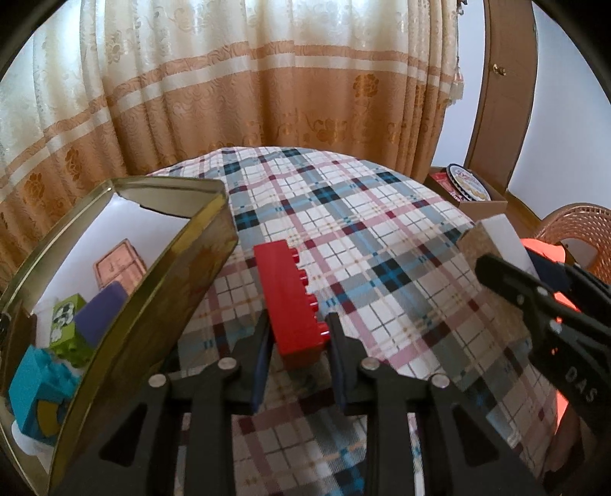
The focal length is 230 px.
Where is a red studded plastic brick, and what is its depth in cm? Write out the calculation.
Pixel: (300, 334)
Opposite edges: (267, 309), (315, 296)
Size in the image = sqrt((315 - 267)**2 + (309 - 296)**2) = 50 px
True size ~ 2.2 cm
Depth = focal length * true size / size in the image = 230 * 2.2 / 50 = 10.1 cm
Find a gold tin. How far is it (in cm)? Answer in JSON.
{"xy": [155, 314], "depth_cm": 10.7}
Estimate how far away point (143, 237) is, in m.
0.18
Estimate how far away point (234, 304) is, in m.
0.15
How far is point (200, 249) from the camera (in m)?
0.14
